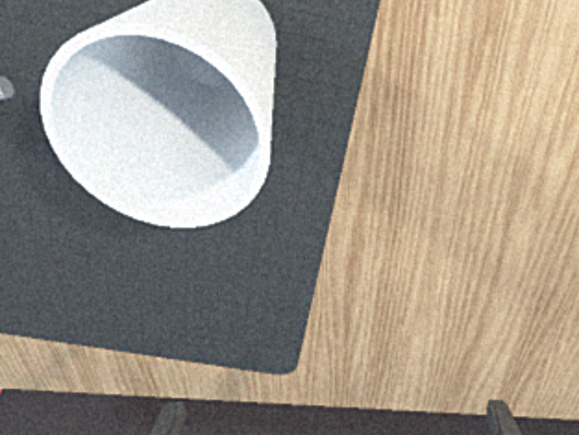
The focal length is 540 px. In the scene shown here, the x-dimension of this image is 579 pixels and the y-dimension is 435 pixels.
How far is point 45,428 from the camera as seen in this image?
0.70 metres

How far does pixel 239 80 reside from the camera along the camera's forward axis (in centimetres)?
16.4

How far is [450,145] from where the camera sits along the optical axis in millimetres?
267

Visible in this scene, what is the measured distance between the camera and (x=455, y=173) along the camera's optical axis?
276mm

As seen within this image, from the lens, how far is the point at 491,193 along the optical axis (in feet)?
0.92

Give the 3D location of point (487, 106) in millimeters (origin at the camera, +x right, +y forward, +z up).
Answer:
(94, 253, 53)

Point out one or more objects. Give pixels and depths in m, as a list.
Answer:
- cup (169, 104): 0.240 m

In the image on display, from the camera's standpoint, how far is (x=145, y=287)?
1.165 feet

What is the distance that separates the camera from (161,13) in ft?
0.56

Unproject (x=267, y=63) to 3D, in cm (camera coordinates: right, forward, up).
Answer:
(-0.7, 20.2, 5.5)

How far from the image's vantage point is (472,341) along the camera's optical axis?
0.35m
